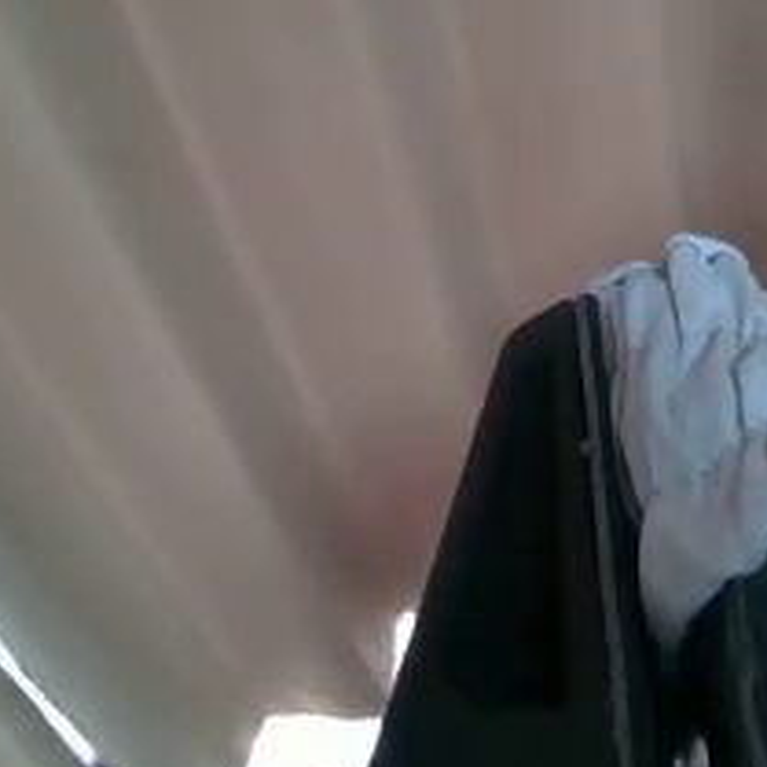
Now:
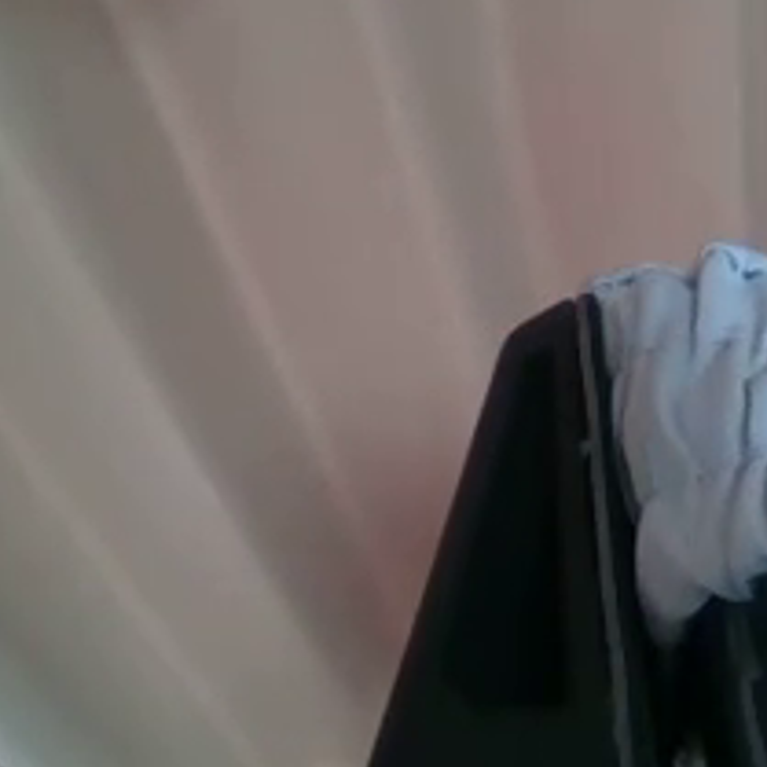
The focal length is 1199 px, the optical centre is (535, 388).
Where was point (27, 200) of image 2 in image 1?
[23, 107]
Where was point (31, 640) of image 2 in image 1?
[27, 527]
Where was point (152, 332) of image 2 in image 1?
[135, 233]
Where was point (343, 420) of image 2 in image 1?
[308, 322]
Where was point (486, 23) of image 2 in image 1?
out of view
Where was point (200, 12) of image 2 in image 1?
out of view
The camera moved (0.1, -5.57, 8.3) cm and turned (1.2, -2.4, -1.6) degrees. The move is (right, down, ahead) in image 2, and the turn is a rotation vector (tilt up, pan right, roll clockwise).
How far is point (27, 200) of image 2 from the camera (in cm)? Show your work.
Same point in image 1: (23, 107)
Lens distortion: small
With the camera's turn undone = (23, 107) rotated by (-1.2, 2.4, 1.6) degrees = (91, 125)
Parallax in y = 125 - 200 = -75 px
Pixels from centre = 125 - 388 = -263 px
Depth = (focal length · move down - pixels from centre · move ahead) / parallax = (1199 · (-5.57) - (-263) · 8.3) / (-75) = (-6678.43 - (-2182.9)) / (-75) = -4495.53 / (-75) = 59.9 cm
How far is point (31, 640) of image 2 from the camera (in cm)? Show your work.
Same point in image 1: (27, 527)
Lens distortion: small
With the camera's turn undone = (27, 527) rotated by (-1.2, 2.4, 1.6) degrees = (80, 537)
Parallax in y = 537 - 640 = -103 px
Pixels from centre = 537 - 388 = 149 px
Depth = (focal length · move down - pixels from centre · move ahead) / parallax = (1199 · (-5.57) - 149 · 8.3) / (-103) = (-6678.43 - 1236.7) / (-103) = -7915.13 / (-103) = 76.8 cm
